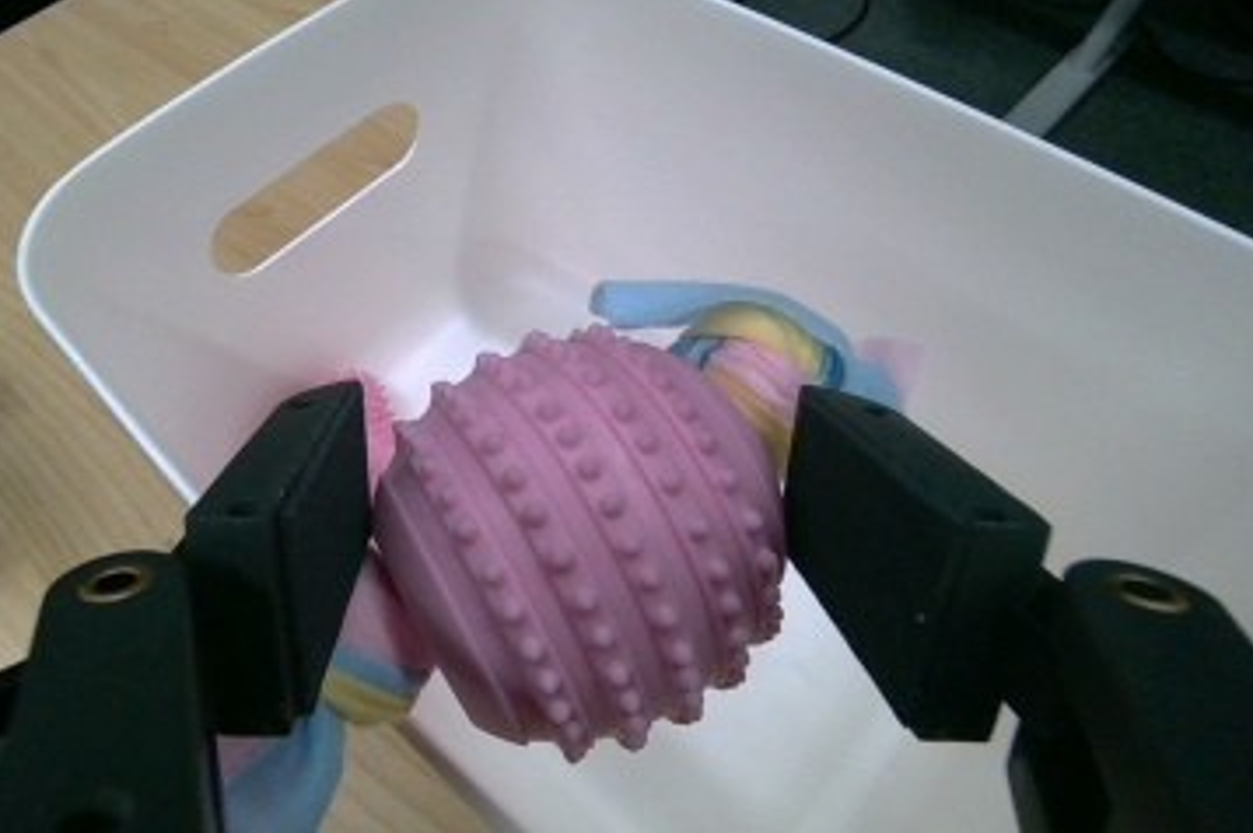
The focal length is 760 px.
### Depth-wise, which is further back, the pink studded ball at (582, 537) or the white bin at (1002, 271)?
the white bin

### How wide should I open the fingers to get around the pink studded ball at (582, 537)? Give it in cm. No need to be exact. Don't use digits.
five centimetres

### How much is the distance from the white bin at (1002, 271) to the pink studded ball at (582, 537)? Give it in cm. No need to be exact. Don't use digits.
seventeen centimetres

